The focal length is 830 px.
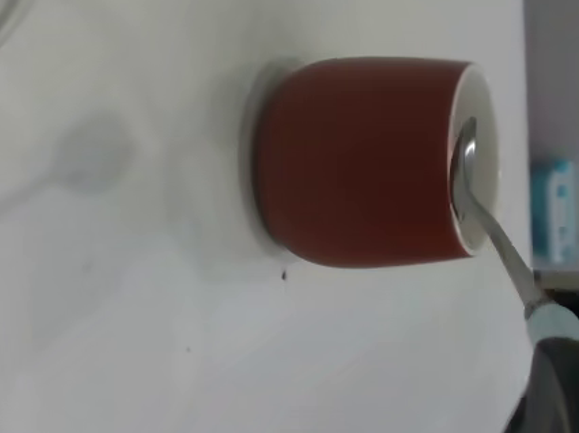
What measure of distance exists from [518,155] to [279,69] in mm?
475

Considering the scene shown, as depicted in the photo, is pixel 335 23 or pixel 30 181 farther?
pixel 335 23

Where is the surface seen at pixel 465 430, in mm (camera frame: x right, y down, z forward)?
(137, 167, 649)

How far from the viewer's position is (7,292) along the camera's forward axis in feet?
0.780

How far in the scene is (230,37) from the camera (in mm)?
340

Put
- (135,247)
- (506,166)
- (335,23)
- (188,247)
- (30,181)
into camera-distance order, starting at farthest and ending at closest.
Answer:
(506,166), (335,23), (188,247), (135,247), (30,181)

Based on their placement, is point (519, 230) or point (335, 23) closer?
point (335, 23)

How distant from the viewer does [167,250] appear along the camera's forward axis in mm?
303

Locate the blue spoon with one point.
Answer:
(485, 217)

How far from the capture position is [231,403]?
343mm

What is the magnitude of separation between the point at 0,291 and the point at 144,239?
0.213ft

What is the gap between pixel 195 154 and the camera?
1.045 feet

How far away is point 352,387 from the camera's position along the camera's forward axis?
1.481 ft

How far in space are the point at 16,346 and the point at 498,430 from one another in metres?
0.583

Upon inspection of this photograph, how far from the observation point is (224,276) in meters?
0.338

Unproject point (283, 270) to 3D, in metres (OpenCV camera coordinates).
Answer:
(-0.003, 0.025, 0.380)

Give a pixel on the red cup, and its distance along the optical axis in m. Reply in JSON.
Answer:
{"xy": [355, 163], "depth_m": 0.324}

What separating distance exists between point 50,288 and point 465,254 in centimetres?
16.4

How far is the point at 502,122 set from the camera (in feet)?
2.407
